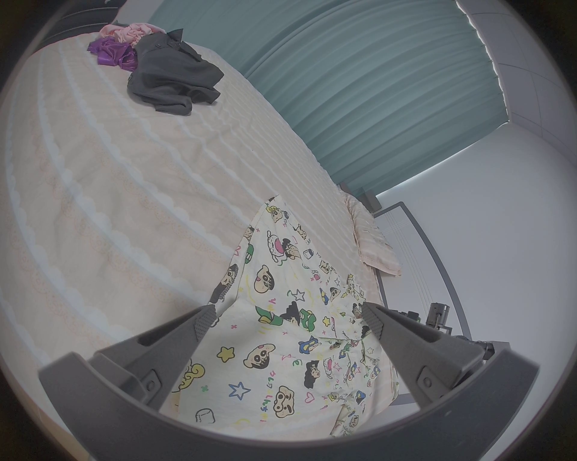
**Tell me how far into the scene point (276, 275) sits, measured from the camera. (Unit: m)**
0.268 metres.

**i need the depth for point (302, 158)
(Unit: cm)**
Around 80.0 centimetres.

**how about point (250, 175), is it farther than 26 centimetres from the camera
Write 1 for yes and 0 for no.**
1

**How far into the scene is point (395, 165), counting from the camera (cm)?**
Depth: 134.6 centimetres.

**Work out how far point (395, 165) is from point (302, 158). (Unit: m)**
It's about 1.208 metres.

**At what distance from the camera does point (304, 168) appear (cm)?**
I'd estimate 73.5 centimetres.

